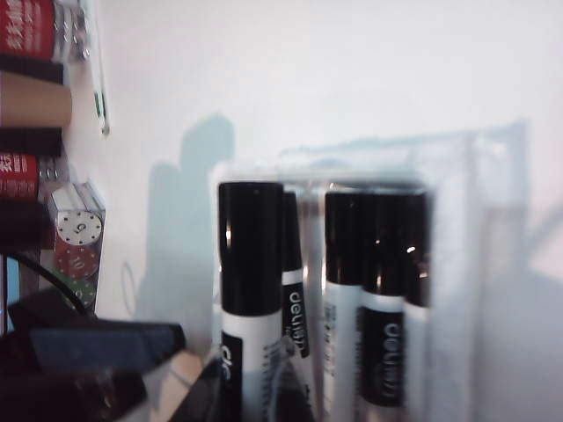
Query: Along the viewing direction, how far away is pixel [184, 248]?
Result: 25.7cm.
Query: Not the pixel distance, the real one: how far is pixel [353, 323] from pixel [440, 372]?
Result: 2.9cm.
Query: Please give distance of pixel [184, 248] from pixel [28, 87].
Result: 37.3cm.
